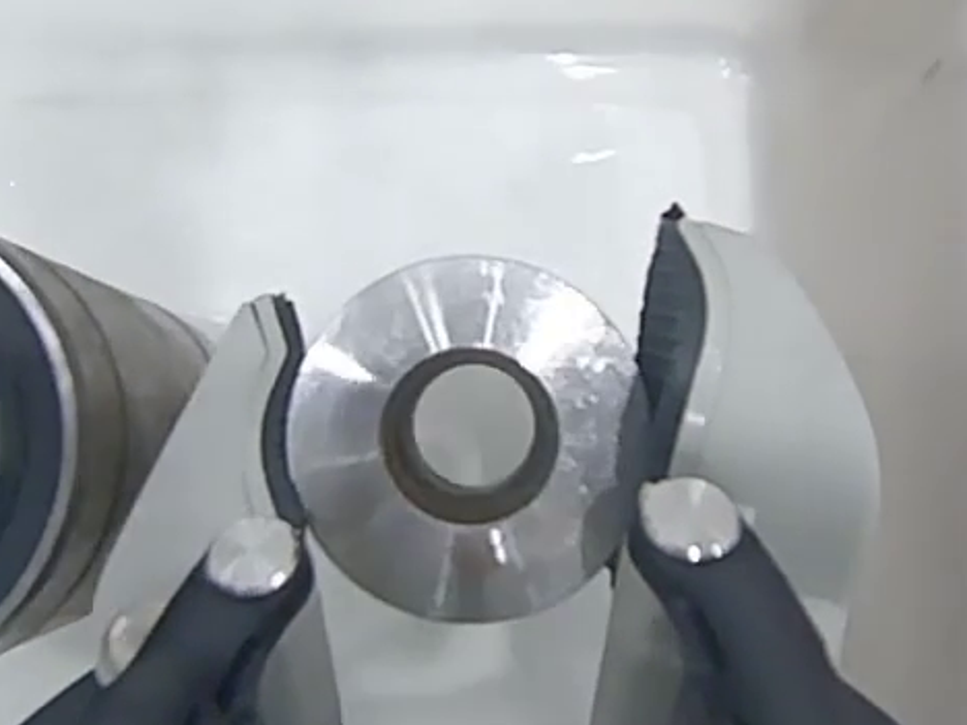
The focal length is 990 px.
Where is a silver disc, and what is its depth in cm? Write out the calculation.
Pixel: (461, 436)
Edge pixels: (463, 257), (463, 620)
Apparent size = 620 - 257 = 363 px
Actual size ≈ 4.1 cm
Distance = focal length × actual size / apparent size = 990 × 4.1 / 363 = 11.2 cm
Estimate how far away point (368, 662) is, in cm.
16.4
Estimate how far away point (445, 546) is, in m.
0.111
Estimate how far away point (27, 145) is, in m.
0.174
